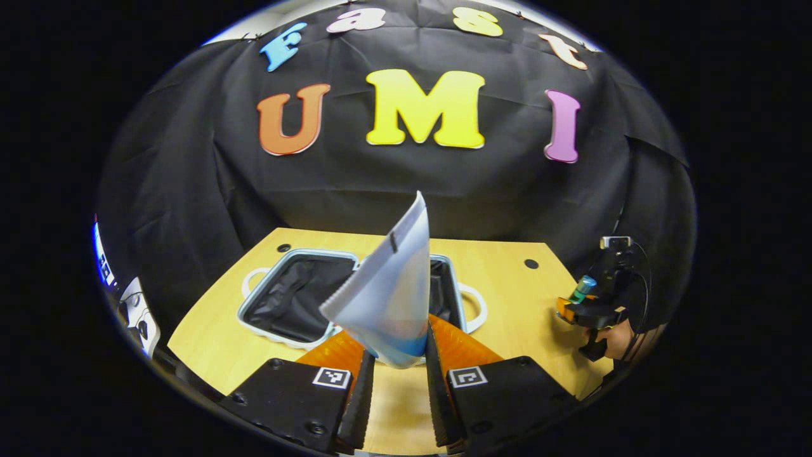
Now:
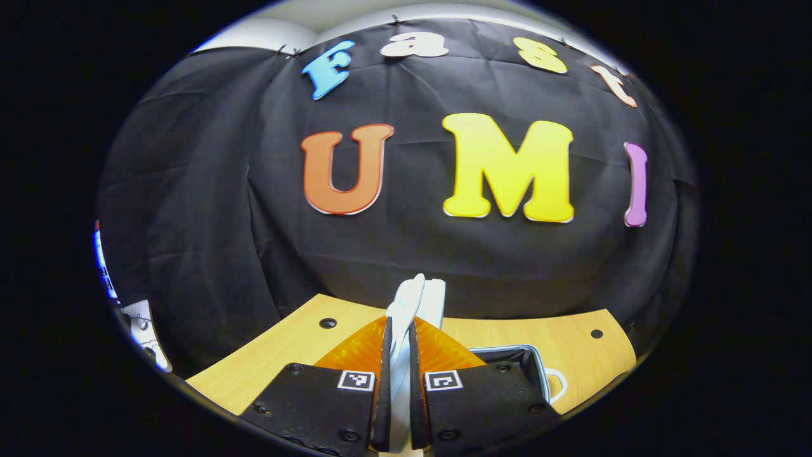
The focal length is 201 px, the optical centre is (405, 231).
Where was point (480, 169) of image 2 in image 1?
[395, 108]
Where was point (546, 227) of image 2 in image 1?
[458, 152]
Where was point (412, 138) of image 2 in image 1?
[343, 91]
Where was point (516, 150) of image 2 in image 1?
[427, 93]
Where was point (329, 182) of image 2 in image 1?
[279, 131]
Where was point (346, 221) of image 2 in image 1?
[294, 159]
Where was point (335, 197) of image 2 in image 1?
[284, 142]
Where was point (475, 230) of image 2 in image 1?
[394, 154]
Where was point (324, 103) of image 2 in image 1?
[276, 74]
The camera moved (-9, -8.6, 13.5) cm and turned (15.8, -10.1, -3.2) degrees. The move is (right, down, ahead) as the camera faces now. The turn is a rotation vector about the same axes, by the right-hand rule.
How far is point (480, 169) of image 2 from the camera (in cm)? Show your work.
Same point in image 1: (395, 108)
Lens distortion: too large to triangulate
Depth: about 41.2 cm
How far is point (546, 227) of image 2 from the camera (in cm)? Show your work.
Same point in image 1: (458, 152)
Lens distortion: too large to triangulate
Depth: about 39.4 cm
